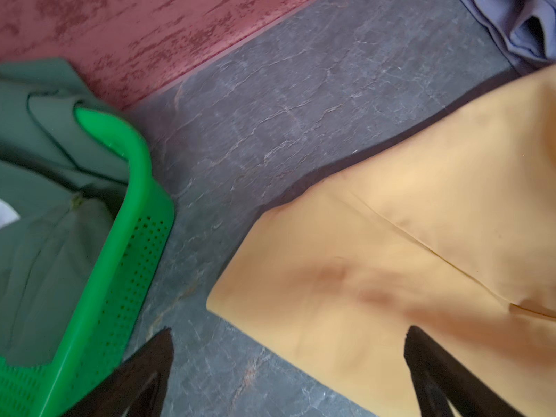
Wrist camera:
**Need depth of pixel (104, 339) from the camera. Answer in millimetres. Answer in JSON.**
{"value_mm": 204}

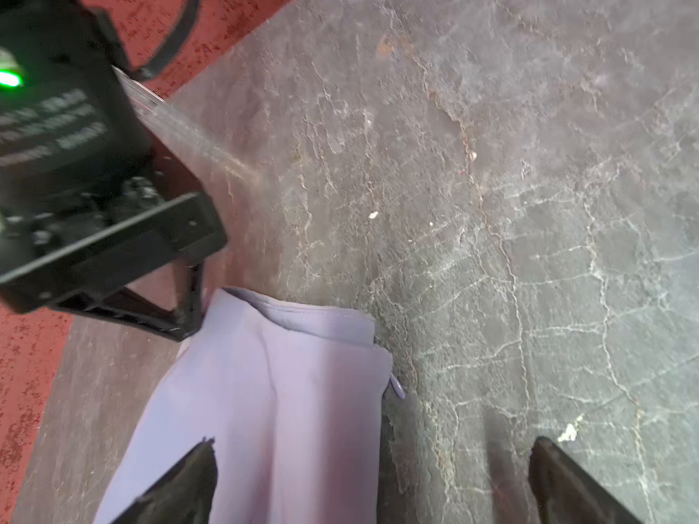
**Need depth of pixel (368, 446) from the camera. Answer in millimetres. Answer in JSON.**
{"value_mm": 141}

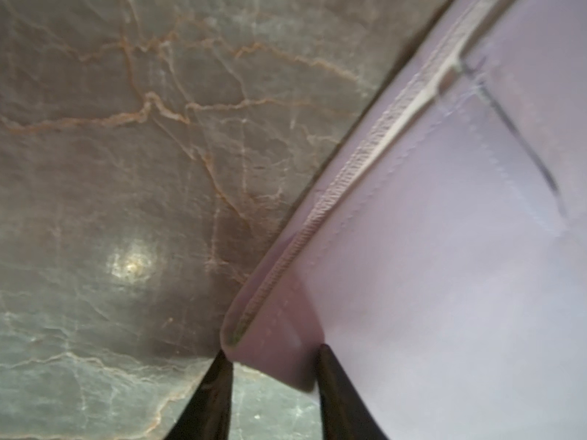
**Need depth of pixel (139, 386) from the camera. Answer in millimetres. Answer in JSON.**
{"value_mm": 95}

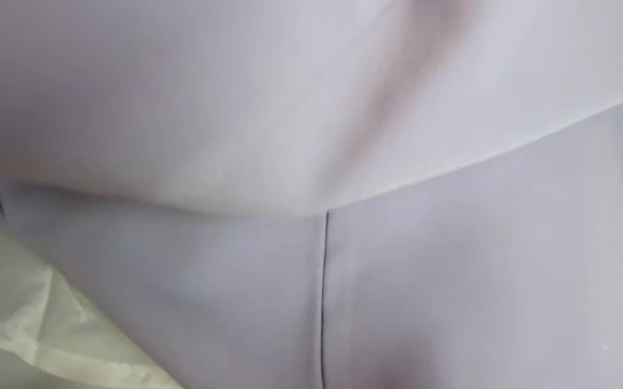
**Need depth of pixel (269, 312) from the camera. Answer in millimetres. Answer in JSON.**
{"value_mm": 138}

